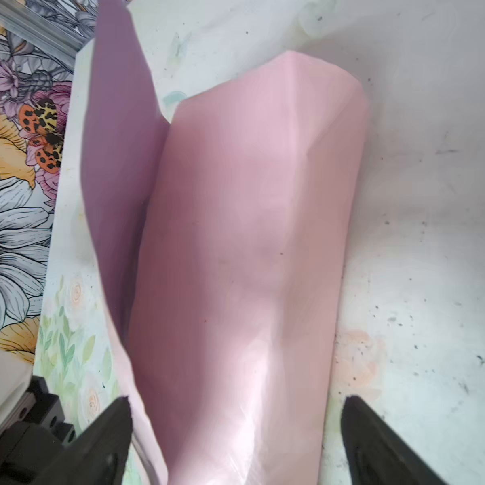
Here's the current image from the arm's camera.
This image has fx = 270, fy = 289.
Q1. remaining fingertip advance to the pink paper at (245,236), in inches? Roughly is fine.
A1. 3 in

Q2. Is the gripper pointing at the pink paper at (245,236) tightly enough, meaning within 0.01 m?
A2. no

